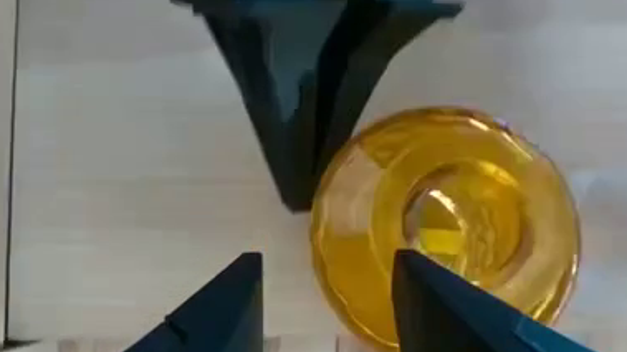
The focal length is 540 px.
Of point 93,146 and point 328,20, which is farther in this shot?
point 93,146

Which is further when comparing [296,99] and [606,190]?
[606,190]

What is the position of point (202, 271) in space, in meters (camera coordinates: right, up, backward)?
(-0.048, -0.041, -0.229)

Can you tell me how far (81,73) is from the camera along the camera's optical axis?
0.243m

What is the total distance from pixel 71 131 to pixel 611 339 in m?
0.269

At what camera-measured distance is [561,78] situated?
234 mm

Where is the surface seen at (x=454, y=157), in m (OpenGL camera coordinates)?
(0.038, 0.005, -0.152)

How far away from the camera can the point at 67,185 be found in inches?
9.31

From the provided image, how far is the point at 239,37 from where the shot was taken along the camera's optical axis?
0.153 m

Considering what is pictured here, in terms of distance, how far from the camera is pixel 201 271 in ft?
0.752

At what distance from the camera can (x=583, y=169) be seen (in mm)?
228

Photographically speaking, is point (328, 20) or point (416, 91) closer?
point (328, 20)

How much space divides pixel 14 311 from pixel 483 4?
9.72 inches

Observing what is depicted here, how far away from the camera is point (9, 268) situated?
0.233 metres

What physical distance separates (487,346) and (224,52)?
0.125 m

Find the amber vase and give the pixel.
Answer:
(444, 228)

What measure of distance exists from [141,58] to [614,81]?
205 mm

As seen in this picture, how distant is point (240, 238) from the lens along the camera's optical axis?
0.755 ft
